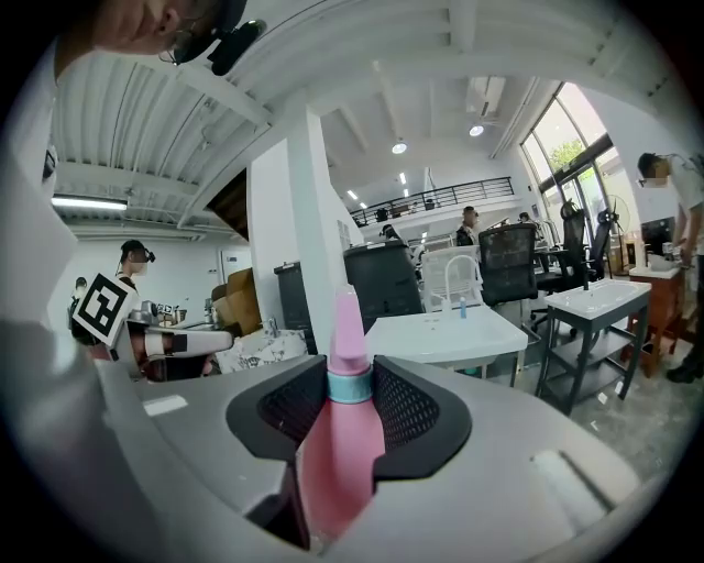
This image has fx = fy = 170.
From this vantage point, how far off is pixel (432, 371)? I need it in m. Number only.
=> 0.08
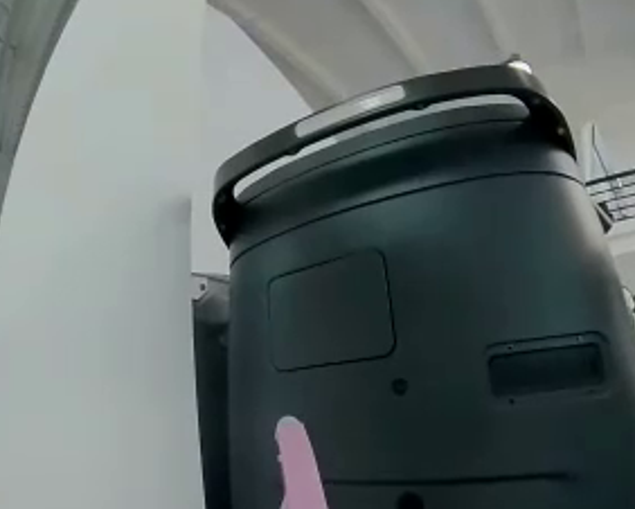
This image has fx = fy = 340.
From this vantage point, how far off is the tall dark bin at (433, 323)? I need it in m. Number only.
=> 0.33
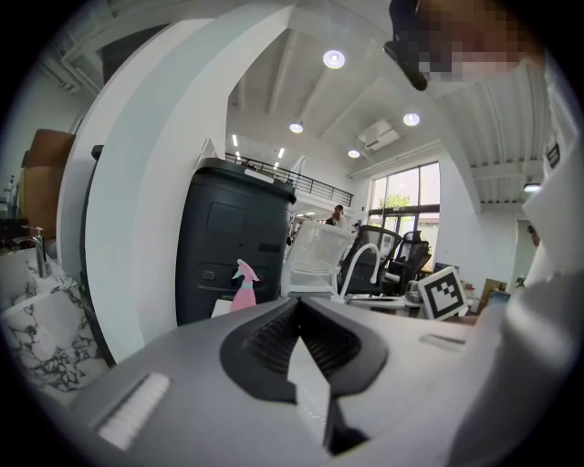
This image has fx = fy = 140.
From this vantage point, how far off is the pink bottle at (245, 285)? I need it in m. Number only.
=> 0.38
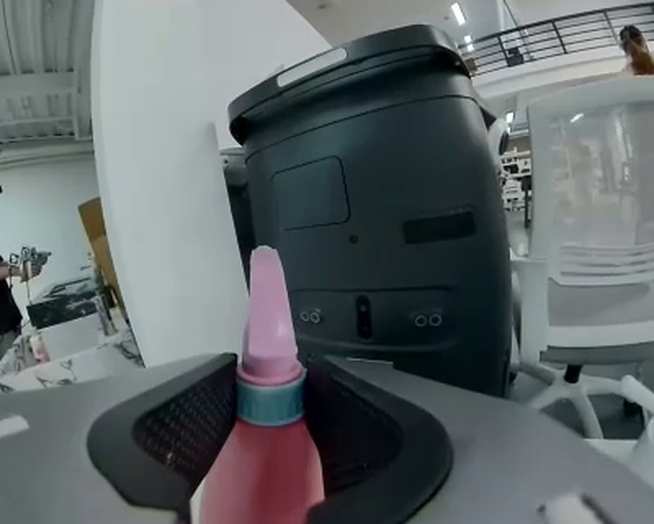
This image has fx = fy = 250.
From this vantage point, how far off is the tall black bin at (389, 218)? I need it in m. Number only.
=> 0.42
